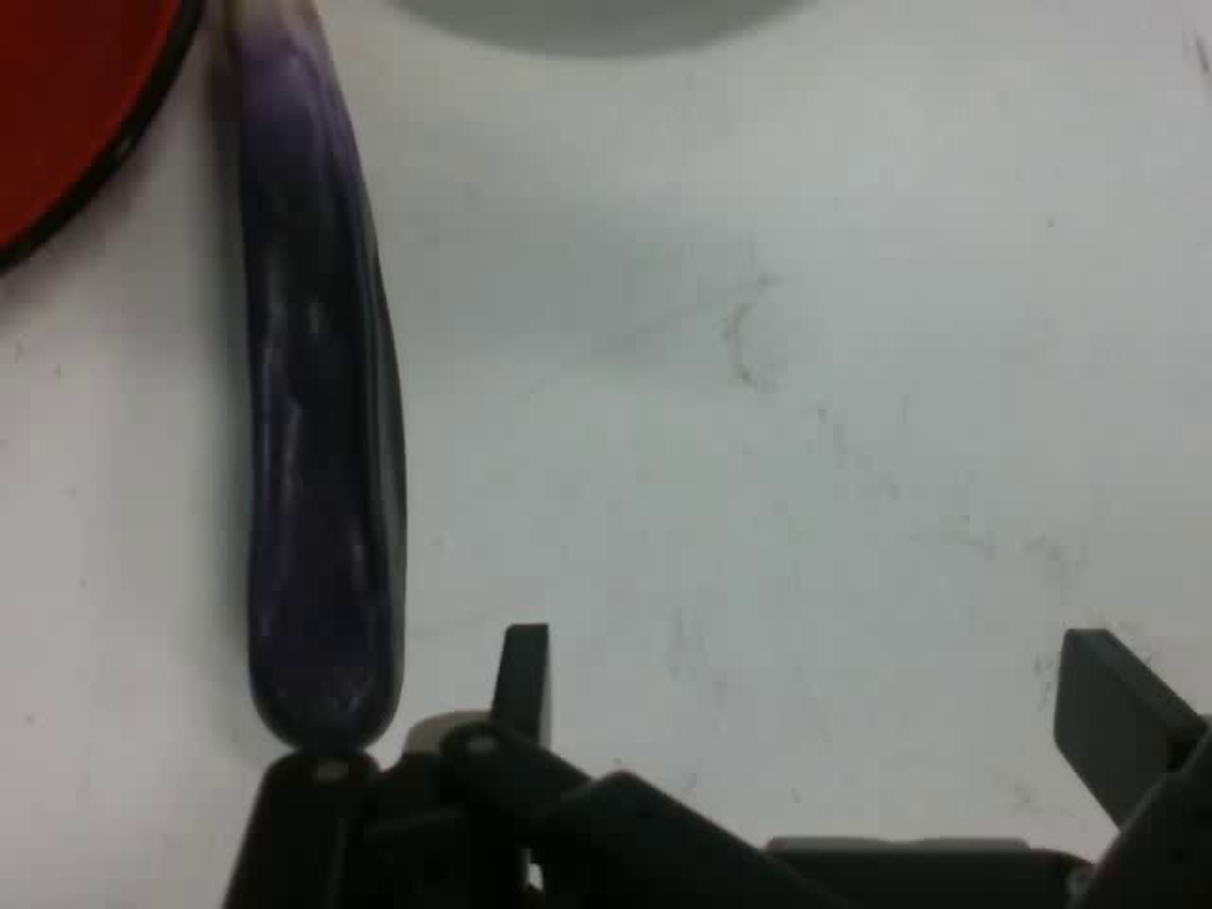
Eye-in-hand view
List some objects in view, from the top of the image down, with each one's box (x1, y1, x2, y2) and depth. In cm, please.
- red bowl: [0, 0, 205, 269], 29.5 cm
- purple eggplant: [227, 0, 405, 750], 27.0 cm

